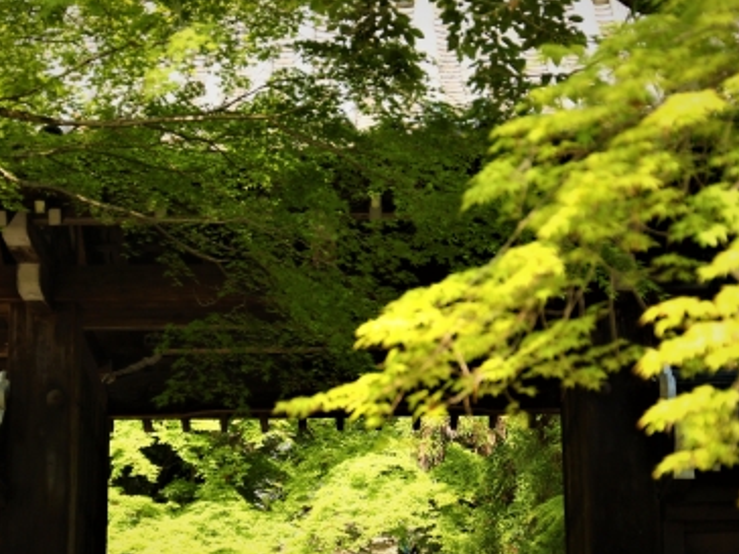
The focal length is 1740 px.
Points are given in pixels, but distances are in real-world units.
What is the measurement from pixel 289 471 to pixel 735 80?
14.3m

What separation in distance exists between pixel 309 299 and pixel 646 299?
2722 millimetres

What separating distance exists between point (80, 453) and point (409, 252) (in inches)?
135

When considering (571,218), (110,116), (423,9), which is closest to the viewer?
(571,218)

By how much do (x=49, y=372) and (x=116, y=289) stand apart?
832 mm

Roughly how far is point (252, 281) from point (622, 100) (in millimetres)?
6015

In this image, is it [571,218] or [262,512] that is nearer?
[571,218]

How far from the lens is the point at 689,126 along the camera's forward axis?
7.62m

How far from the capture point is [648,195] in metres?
7.63

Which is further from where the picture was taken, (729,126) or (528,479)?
(528,479)

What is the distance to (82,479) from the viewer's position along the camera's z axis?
13.9 meters

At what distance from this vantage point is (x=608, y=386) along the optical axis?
43.5 feet

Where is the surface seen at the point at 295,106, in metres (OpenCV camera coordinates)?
(-0.49, -1.13, 11.55)

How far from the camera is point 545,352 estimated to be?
7687 millimetres

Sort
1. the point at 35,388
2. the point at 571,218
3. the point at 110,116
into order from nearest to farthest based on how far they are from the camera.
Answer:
1. the point at 571,218
2. the point at 110,116
3. the point at 35,388

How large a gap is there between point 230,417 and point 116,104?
406cm

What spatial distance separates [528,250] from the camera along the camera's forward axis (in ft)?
23.3

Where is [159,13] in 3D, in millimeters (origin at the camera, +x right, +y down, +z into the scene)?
(-1297, -1629, 10735)

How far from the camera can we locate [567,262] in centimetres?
794

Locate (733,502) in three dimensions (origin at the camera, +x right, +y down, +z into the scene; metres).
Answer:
(2.85, 1.76, 13.59)

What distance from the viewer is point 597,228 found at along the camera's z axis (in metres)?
7.29

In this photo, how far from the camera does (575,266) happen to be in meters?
9.01

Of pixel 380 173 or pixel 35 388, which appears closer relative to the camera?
pixel 380 173
